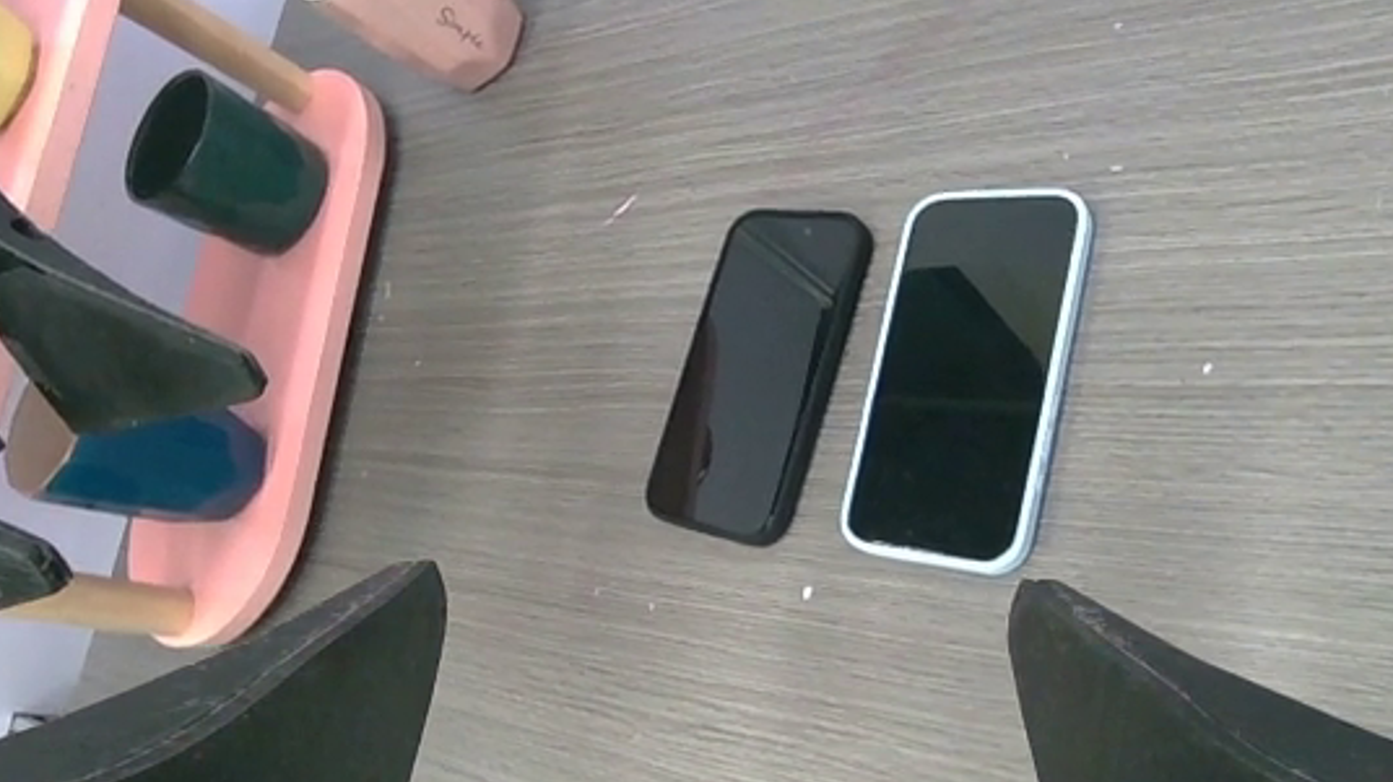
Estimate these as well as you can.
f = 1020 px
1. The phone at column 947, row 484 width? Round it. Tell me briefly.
About 3 inches.
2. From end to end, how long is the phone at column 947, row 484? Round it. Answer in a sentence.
That's around 6 inches.
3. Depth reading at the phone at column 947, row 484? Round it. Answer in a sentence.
It's roughly 15 inches from the lens.
